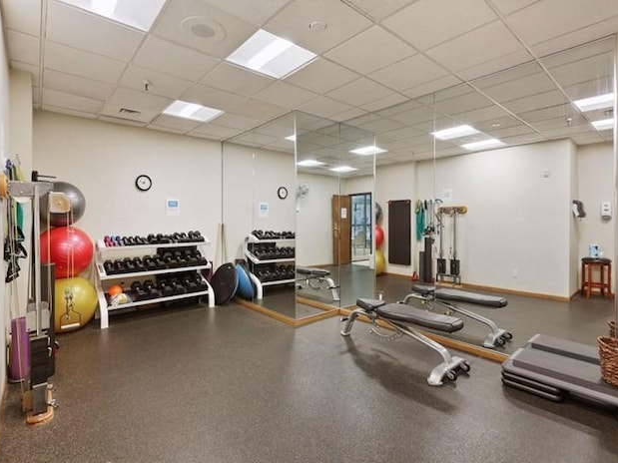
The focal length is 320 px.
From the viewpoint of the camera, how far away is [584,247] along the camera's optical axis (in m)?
4.50

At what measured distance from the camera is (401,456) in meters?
1.91

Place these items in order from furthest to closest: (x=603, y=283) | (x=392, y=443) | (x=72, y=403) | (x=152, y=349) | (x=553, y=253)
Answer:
(x=553, y=253), (x=603, y=283), (x=152, y=349), (x=72, y=403), (x=392, y=443)

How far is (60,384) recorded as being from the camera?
277cm

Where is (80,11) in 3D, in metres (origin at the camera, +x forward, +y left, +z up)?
(2.40, 1.71, 1.65)

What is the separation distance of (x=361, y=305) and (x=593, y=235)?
339cm

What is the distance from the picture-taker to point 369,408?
94.8 inches

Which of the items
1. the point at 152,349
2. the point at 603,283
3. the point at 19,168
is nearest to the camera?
the point at 19,168

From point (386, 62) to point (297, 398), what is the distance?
316cm

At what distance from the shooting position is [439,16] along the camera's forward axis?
2448 mm

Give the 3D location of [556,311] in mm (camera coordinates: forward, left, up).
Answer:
(4588, -3533, -1148)

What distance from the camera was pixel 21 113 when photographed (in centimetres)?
338

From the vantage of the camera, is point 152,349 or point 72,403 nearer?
point 72,403

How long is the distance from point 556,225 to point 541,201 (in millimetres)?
446

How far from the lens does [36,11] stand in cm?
240

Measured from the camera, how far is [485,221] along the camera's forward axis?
5799 mm

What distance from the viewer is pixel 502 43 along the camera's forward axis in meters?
2.81

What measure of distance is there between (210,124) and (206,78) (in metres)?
1.69

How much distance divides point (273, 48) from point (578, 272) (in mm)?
5183

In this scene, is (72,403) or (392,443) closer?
(392,443)

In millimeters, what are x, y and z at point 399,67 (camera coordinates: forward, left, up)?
(3256, -920, 1664)

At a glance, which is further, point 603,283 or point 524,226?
point 524,226

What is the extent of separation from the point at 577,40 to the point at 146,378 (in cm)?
481
